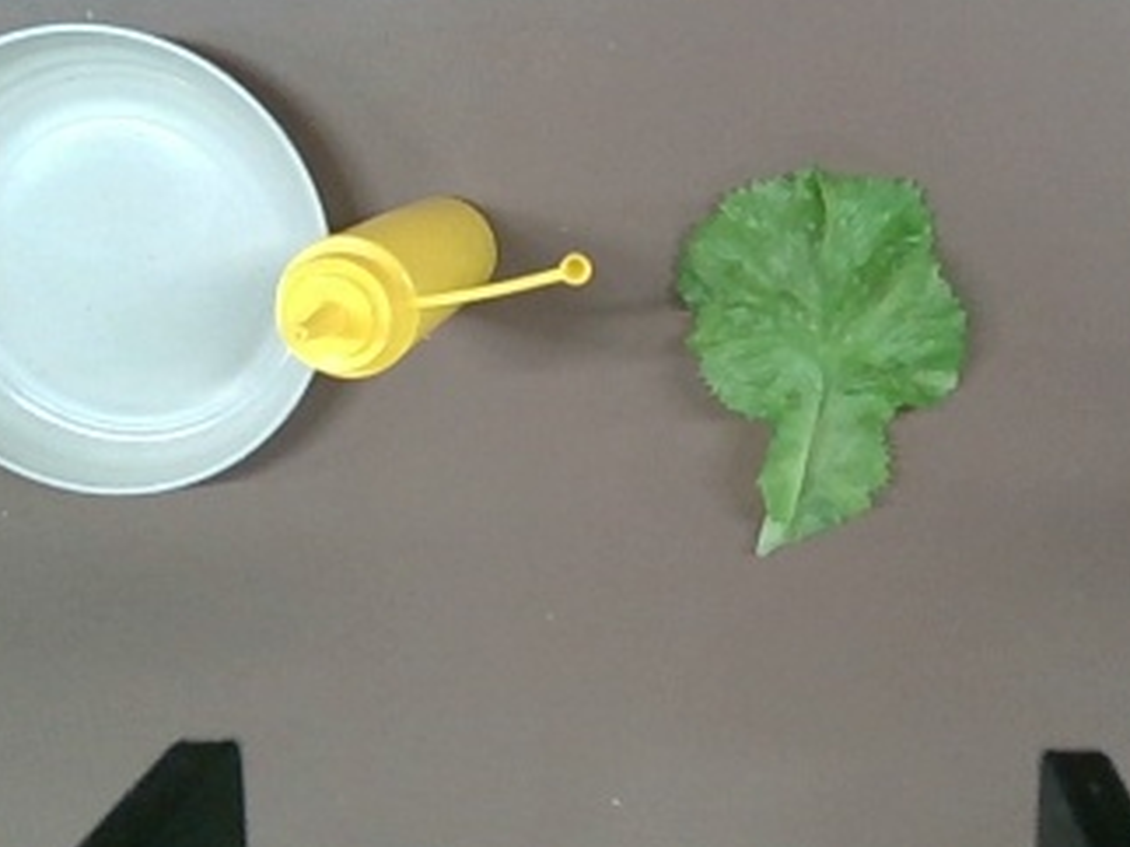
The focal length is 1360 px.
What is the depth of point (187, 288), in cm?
58.2
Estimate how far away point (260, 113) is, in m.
0.55
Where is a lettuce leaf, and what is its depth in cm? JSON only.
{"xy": [823, 320], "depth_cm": 57.0}
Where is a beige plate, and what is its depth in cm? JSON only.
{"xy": [92, 257], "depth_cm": 58.1}
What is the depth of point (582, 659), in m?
0.62
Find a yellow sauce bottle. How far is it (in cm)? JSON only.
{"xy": [386, 295], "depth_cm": 43.0}
